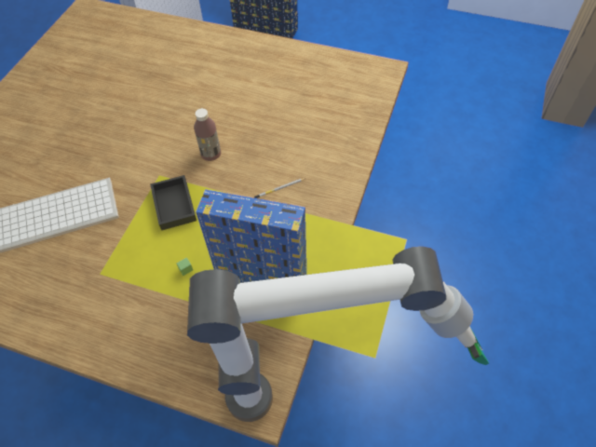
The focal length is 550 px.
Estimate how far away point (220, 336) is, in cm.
74.0
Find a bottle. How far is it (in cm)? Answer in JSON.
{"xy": [207, 136], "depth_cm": 139.3}
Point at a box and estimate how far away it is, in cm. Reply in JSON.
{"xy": [253, 236], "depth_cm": 104.9}
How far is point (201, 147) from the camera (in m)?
1.432
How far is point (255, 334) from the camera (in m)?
1.191
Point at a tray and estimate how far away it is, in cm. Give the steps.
Position in the image: (172, 202)
Edges: (155, 207), (190, 198)
Span in the image = √((190 − 155)² + (207 − 198)²) = 36 px
True span ≈ 9.1 cm
Depth = focal length × true span / span in the image = 550 × 9.1 / 36 = 139.0 cm
